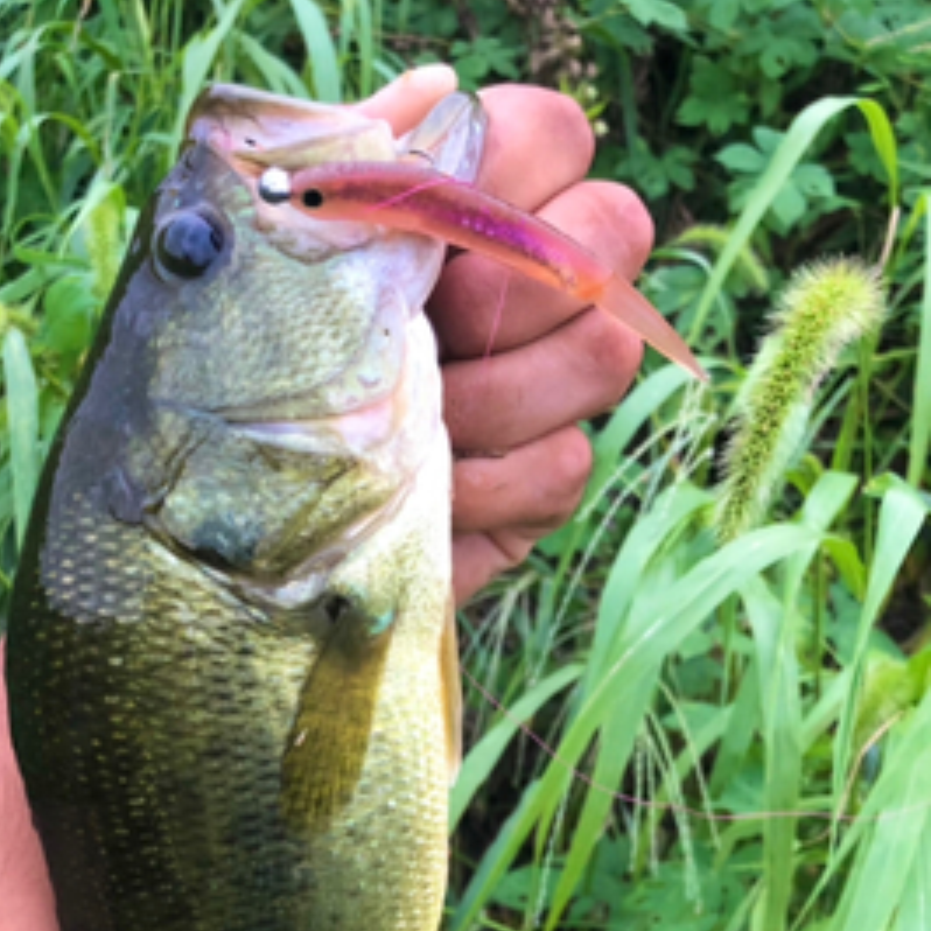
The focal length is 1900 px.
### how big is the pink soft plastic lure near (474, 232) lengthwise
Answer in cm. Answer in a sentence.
End to end, the pink soft plastic lure near (474, 232) spans about 8.6 cm.

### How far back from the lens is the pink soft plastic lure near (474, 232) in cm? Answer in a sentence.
From where the picture was taken, the pink soft plastic lure near (474, 232) is about 34.0 cm away.

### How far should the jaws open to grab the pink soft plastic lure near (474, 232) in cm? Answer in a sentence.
The real width of the pink soft plastic lure near (474, 232) is roughly 1.1 cm.

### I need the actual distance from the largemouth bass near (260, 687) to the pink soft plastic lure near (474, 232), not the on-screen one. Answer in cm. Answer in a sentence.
Measured in 3D, the distance from the largemouth bass near (260, 687) to the pink soft plastic lure near (474, 232) is 9.3 cm.

